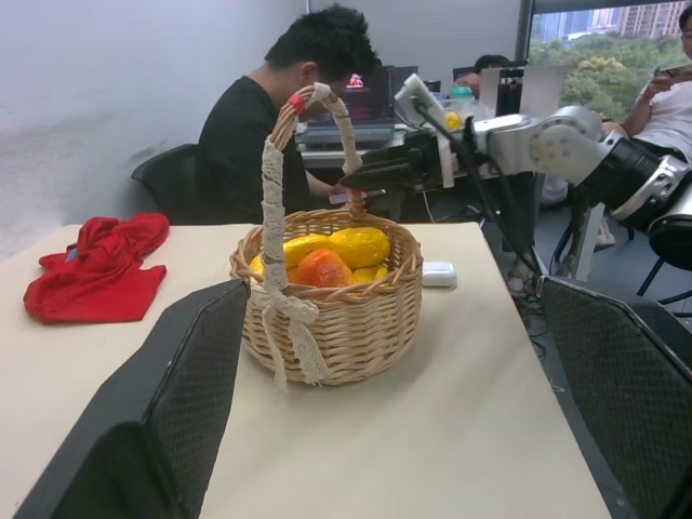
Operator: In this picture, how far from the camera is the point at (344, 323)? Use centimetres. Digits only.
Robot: 36.3
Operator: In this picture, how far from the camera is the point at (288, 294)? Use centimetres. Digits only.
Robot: 34.4
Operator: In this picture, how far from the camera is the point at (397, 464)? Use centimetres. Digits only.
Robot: 33.9
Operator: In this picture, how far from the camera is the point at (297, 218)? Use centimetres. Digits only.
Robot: 51.7
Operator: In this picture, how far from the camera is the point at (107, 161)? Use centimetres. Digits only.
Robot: 96.3
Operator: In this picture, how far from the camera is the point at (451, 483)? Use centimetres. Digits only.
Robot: 32.4
